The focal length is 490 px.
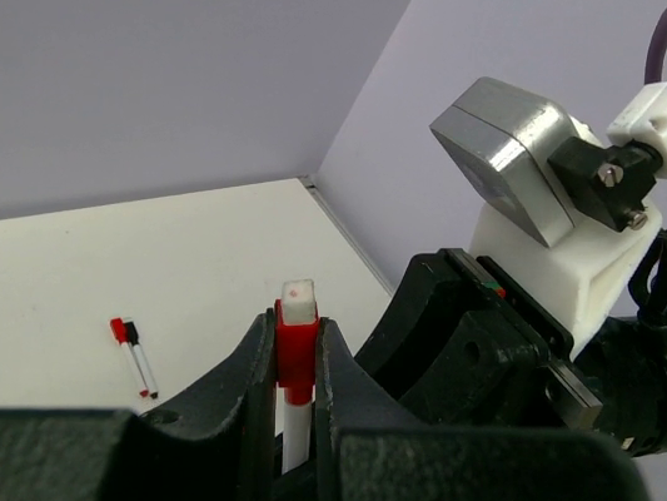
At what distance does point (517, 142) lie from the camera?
0.434 feet

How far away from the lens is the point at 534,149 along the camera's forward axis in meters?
0.13

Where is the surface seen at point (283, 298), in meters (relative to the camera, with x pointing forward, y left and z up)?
(0.133, 0.014, -0.013)

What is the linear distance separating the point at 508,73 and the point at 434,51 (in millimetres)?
133

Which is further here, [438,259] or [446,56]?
[446,56]

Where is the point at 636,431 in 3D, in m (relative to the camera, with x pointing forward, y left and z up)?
(0.176, -0.109, -0.065)

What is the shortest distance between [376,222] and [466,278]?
0.79 meters

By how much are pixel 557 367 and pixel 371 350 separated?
0.220 feet

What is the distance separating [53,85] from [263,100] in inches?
12.23

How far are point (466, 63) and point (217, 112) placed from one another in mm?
386

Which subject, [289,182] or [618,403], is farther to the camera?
[289,182]

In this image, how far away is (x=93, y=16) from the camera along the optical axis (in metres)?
0.52

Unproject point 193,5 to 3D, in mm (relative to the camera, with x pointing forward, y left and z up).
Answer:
(585, 167, 290)

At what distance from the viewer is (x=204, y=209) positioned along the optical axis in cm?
81.2

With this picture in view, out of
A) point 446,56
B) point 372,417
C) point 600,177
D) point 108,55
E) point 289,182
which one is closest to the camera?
point 372,417

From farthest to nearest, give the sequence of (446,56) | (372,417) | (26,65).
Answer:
(446,56), (26,65), (372,417)

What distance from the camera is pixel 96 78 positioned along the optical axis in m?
0.58

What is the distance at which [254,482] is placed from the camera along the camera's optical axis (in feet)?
0.25

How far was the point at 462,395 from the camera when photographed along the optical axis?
0.14 meters

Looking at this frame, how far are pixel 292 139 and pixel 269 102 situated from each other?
118 mm

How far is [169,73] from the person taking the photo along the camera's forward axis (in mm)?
635

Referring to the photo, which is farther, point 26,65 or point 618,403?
point 26,65

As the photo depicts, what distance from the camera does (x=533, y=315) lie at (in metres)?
0.15
